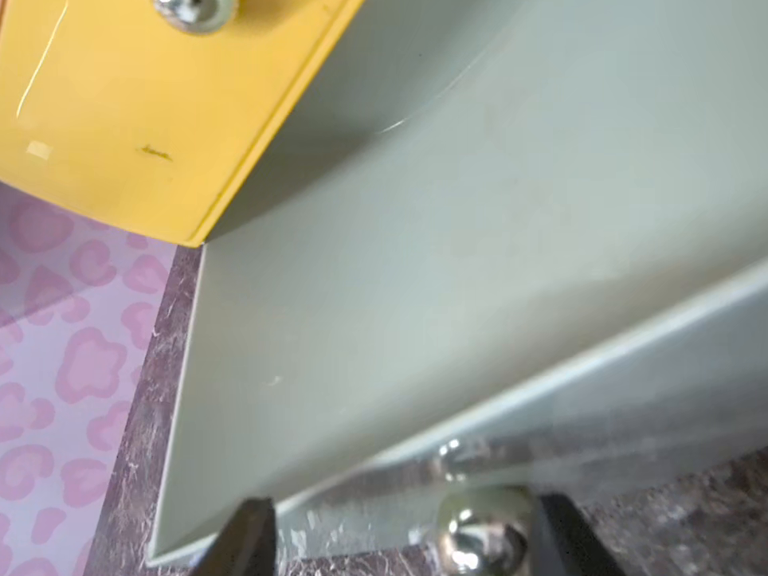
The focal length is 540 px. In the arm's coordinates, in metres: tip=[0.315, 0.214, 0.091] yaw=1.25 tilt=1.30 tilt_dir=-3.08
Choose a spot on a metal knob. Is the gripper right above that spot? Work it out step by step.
Metal knob: at (487, 545)
Spot straight below the gripper: (472, 540)
Gap right in the image ~ 0.001 m
Gap up in the image ~ -0.001 m
Image right, in the arm's axes = (cos(yaw), sin(yaw)) = (cos(1.25), sin(1.25)) = (0.315, 0.949)
Image up, in the arm's axes = (-sin(yaw), cos(yaw)) = (-0.949, 0.315)
Move = gap right * image right + gap up * image up = 0.001 * (0.315, 0.949) + (-0.001) * (-0.949, 0.315) = (0.001, 0.001) m
New position = tip + move = (0.315, 0.214) + (0.001, 0.001) = (0.316, 0.215) m
Distance to move = sqrt(0.001**2 + 0.001**2) = 0.001 m
Lined up (within 0.02 m)? 0.001 < 0.02, so yes
